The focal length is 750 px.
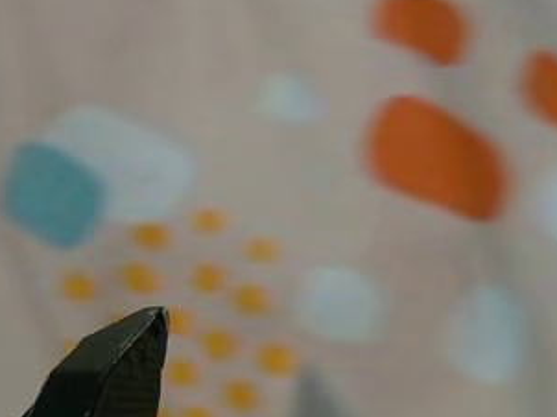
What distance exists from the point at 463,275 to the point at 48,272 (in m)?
0.098

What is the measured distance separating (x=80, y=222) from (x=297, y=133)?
0.056m

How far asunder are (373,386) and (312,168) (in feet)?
0.179

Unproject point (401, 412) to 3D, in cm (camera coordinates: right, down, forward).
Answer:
(2.9, 4.9, 17.4)

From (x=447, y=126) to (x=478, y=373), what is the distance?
6.2 cm

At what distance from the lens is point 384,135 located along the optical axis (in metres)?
0.185

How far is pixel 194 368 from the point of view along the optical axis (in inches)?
6.85

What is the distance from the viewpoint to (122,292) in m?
0.175

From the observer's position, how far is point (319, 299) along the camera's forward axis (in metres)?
0.177

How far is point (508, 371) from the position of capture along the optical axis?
0.173 m

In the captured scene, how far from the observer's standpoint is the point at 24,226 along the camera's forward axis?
0.583 ft

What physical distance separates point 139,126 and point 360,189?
55 millimetres

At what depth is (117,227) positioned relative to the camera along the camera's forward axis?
0.584ft

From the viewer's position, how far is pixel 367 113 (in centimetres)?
18.6

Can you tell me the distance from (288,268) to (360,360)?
0.028m

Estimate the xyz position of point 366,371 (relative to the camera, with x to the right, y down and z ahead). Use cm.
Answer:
(2.1, 3.9, 17.5)

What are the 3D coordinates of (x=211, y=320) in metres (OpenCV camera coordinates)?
(-0.016, 0.026, 0.176)

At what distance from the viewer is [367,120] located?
0.186 meters
